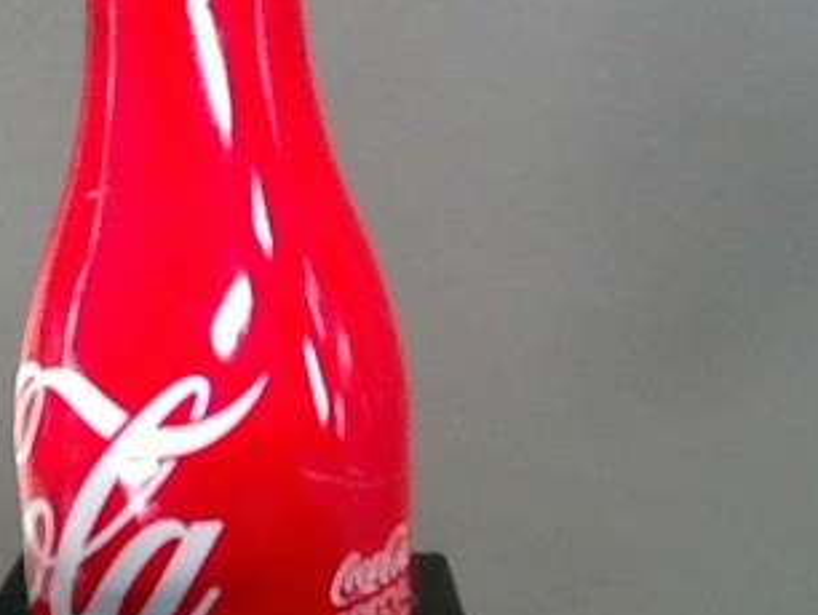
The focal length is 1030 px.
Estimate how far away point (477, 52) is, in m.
0.380
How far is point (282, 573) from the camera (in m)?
0.113
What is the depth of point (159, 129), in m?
0.117
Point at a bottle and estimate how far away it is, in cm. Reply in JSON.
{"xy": [209, 383], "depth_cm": 11.1}
